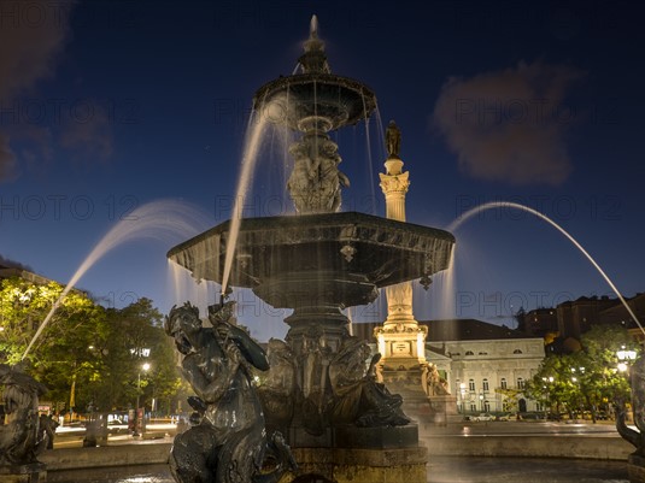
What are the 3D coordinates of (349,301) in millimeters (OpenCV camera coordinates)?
(429, 974, 10463)

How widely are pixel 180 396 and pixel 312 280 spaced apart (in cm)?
5650

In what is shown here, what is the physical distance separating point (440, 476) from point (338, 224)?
4.73 meters

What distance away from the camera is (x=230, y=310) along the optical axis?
20.0 feet

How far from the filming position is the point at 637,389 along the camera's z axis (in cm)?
969

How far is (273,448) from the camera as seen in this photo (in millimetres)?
6395

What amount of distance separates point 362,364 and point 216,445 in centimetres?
386

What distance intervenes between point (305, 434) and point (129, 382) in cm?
3222

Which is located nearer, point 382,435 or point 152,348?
point 382,435

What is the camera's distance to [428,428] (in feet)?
78.5

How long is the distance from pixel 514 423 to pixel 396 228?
37.1 metres

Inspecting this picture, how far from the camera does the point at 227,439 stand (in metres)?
5.72

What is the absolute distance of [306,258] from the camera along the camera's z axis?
31.3ft

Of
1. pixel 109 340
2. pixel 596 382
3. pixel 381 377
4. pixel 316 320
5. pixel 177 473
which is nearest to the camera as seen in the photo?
pixel 177 473

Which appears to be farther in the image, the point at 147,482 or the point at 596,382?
the point at 596,382

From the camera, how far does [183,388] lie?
58394mm

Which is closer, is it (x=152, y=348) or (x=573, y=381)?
(x=152, y=348)

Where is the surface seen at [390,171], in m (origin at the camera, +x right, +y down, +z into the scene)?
(4.02, -4.16, 38.44)

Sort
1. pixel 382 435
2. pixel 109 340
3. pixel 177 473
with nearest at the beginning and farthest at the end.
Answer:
pixel 177 473 → pixel 382 435 → pixel 109 340

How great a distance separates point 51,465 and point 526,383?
72.9 meters

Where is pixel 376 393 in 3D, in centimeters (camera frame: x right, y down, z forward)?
(73, 204, 870)

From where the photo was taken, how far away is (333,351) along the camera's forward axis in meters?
9.54

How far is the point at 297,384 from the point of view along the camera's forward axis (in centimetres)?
924
